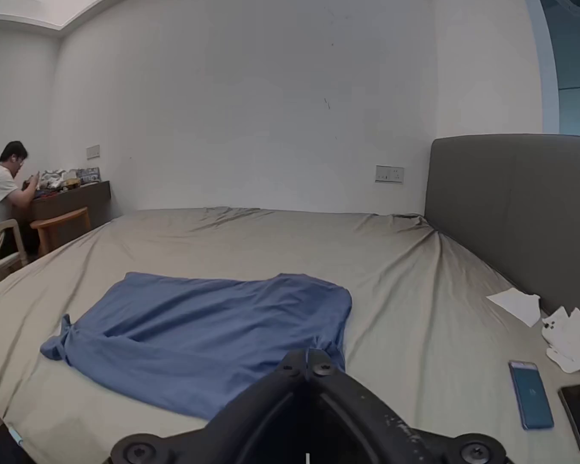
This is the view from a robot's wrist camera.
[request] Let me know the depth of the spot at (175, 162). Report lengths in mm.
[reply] About 1464 mm
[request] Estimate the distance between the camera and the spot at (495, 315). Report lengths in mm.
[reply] About 437 mm
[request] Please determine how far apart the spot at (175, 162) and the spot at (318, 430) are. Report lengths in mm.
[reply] About 1678 mm
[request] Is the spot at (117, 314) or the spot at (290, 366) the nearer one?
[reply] The spot at (290, 366)
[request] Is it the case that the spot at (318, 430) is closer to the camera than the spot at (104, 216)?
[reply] Yes
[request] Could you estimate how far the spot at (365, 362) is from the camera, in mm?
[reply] About 368 mm
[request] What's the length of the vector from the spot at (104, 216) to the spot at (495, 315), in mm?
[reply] About 2331 mm
